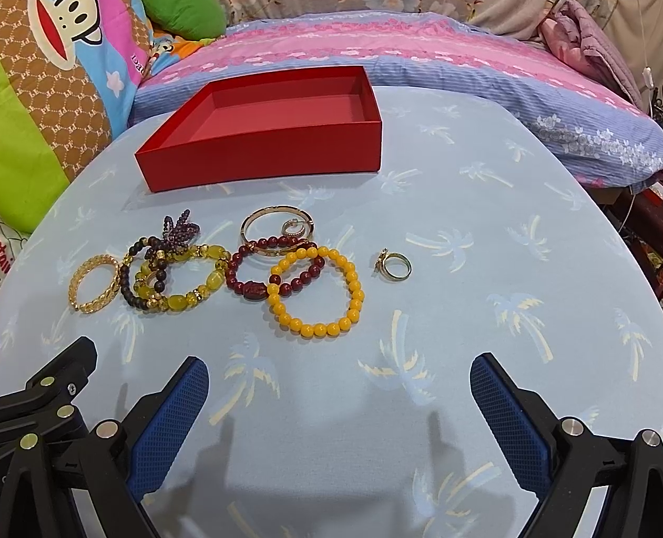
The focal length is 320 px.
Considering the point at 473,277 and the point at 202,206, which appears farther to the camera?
the point at 202,206

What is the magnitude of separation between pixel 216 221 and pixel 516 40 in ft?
4.29

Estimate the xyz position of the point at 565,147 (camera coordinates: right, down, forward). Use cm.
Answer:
(45.6, -23.8, 48.4)

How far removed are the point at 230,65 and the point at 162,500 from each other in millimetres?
677

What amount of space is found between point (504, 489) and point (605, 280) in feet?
0.61

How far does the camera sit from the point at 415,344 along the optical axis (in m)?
0.18

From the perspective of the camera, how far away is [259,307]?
0.20 m

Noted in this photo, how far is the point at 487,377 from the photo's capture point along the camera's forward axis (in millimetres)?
100

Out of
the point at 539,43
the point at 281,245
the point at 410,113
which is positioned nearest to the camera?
the point at 281,245

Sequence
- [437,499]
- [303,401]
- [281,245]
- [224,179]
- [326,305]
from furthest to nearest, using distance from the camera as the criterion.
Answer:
[224,179] → [281,245] → [326,305] → [303,401] → [437,499]

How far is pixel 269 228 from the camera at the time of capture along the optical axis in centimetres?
25.1

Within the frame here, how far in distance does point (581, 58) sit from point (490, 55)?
0.44 m

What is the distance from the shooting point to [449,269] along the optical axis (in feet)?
0.70

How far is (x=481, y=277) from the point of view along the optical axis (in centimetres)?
20.6

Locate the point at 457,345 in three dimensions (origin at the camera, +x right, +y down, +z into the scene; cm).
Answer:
(7.2, 4.4, 17.4)

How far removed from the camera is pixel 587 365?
0.500 ft

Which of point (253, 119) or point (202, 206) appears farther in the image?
point (253, 119)

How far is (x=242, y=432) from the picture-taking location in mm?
149

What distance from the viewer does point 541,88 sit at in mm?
464

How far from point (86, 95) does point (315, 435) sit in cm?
59.3

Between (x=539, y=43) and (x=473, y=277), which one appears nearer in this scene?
(x=473, y=277)

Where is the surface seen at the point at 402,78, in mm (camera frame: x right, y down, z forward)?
(122, -334, 490)

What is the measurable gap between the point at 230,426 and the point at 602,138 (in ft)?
2.46
